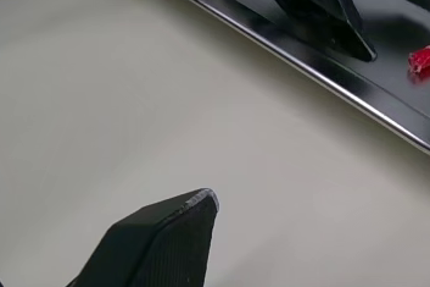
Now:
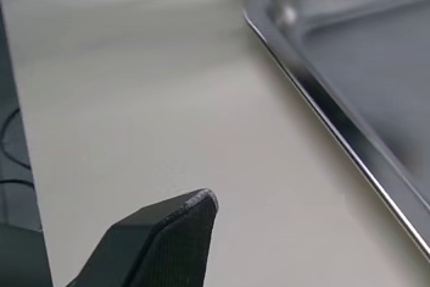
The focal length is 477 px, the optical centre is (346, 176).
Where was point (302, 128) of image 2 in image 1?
[170, 14]
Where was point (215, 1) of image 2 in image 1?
out of view
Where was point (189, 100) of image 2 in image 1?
[49, 17]
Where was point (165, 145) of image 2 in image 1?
[36, 59]
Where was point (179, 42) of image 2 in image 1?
out of view
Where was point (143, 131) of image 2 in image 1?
[8, 52]
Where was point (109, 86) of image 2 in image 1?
out of view
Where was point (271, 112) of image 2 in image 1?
[135, 8]
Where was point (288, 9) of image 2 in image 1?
out of view
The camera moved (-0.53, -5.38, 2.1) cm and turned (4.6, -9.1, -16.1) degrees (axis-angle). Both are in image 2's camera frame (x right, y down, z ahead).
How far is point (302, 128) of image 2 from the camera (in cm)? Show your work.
In image 1: (170, 14)
Lens distortion: small
Corrected for the turn = (170, 14) rotated by (-4.6, 9.1, 16.1) degrees = (297, 31)
Shift in y = 31 − 128 = -97 px
Pixels from centre = 31 − 176 = -145 px
Depth = (focal length × move down − pixels from centre × move ahead) / shift = (477 × (-5.38) − (-145) × 2.1) / (-97) = (-2566.26 − (-304.5)) / (-97) = -2261.76 / (-97) = 23.3 cm
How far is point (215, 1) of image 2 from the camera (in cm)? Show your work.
In image 1: out of view, so can't triangulate
Estimated depth ≈ 29.9 cm
